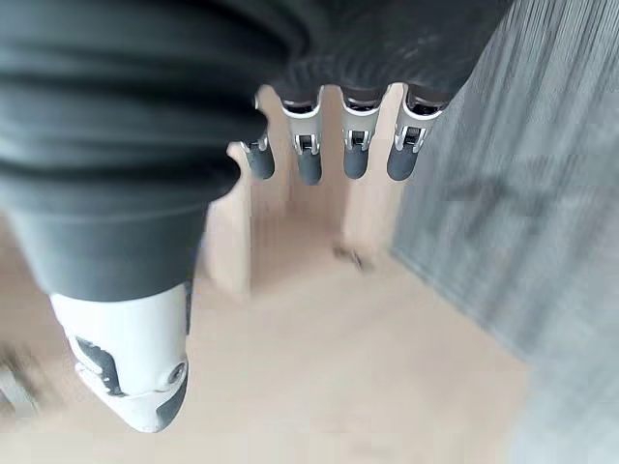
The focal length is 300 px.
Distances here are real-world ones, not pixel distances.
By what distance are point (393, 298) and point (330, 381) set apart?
228mm

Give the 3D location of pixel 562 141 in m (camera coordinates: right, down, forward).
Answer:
(0.448, -0.178, 0.509)

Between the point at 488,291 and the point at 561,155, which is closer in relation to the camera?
the point at 561,155

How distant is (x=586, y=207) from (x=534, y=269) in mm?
134

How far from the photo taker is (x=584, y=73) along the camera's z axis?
470mm

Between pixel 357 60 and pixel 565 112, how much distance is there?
0.631m

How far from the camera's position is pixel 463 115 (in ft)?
1.956

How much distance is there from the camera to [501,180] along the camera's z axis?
22.91 inches

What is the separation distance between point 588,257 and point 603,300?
7.9 cm

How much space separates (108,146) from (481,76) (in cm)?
70.2

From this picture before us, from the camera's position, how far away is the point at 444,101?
4.80 inches

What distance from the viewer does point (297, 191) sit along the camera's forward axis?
2.629ft

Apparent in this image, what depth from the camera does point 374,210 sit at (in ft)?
2.236

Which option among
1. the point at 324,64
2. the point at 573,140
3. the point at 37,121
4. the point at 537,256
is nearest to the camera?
the point at 37,121

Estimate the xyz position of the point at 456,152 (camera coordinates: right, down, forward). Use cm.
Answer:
(32.6, -19.3, 62.0)

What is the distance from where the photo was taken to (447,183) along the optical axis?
646 millimetres

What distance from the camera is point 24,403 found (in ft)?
0.921

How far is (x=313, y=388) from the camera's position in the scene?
36.6cm

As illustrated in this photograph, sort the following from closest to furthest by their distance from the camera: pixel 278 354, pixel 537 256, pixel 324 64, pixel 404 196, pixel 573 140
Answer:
pixel 324 64
pixel 278 354
pixel 573 140
pixel 537 256
pixel 404 196

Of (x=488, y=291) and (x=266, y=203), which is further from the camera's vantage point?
(x=266, y=203)

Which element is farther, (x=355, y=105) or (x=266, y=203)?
(x=266, y=203)

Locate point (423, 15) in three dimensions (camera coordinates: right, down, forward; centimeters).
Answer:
(2.6, -4.7, 6.2)

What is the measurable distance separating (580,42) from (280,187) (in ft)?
1.984
